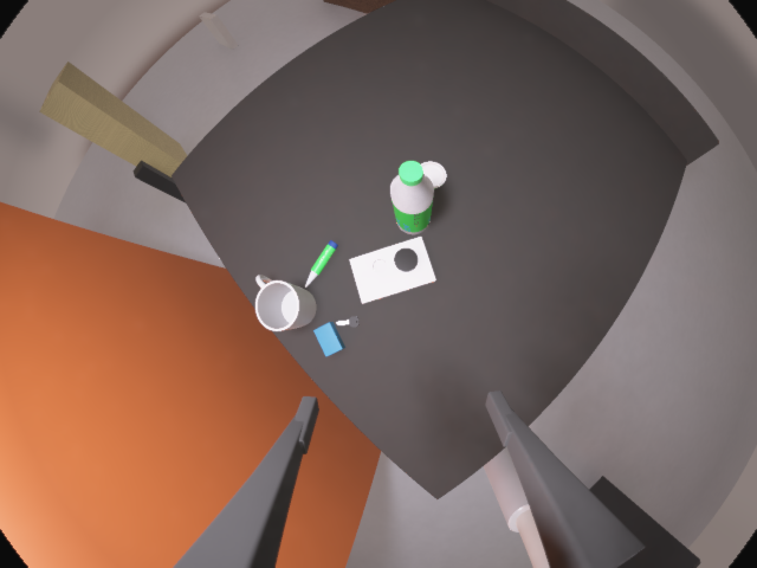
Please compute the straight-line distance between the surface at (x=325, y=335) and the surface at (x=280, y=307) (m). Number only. 0.109
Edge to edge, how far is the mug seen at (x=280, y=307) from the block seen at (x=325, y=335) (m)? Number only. 0.018
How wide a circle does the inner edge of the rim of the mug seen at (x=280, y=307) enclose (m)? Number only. 0.073
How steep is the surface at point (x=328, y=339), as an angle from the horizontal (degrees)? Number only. 1
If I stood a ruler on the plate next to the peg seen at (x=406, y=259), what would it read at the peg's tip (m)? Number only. 0.011
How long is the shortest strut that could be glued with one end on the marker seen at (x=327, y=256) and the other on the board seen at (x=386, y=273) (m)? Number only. 0.033
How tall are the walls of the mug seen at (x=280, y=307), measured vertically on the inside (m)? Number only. 0.083
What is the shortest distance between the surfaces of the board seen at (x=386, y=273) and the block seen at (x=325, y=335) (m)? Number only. 0.064
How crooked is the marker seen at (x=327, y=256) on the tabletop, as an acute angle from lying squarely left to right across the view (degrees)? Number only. 56
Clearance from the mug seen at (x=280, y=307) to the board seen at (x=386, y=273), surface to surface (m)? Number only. 0.083
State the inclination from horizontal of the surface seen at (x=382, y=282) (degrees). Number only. 0
